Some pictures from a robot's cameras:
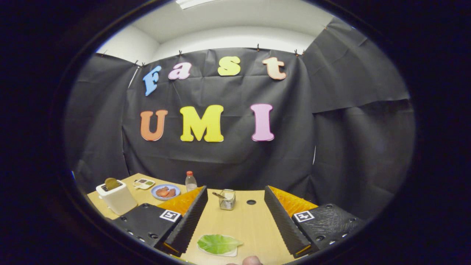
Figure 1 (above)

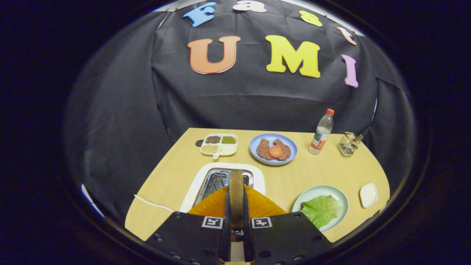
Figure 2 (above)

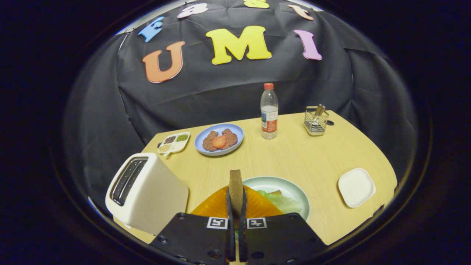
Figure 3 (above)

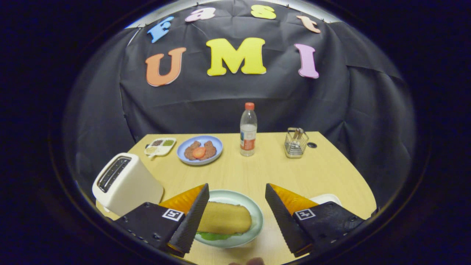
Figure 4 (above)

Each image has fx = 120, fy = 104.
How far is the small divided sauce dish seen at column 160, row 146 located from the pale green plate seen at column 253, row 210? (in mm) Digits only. 540
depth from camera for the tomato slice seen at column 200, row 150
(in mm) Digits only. 474
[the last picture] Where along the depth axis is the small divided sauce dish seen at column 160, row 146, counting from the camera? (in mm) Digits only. 510
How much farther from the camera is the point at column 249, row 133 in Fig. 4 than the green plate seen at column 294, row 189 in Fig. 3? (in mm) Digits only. 199
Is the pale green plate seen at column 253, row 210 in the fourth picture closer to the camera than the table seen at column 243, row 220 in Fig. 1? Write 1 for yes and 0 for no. 1
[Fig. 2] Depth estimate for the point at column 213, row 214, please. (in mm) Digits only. 75
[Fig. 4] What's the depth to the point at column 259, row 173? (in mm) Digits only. 383
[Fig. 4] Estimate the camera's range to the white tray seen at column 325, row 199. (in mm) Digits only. 216
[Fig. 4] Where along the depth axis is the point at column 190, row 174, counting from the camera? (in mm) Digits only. 381
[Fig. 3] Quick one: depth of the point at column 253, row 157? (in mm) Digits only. 383
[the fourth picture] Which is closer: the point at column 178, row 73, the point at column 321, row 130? point at column 178, row 73
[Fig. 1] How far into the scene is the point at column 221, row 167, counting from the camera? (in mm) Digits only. 860
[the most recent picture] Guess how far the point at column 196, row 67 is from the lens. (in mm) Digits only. 582
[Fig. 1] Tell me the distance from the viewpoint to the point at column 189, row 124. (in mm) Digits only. 870
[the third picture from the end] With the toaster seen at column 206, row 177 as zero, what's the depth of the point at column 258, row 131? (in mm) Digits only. 301
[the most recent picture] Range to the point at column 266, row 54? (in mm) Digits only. 542
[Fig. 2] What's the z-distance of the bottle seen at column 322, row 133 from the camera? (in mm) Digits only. 390
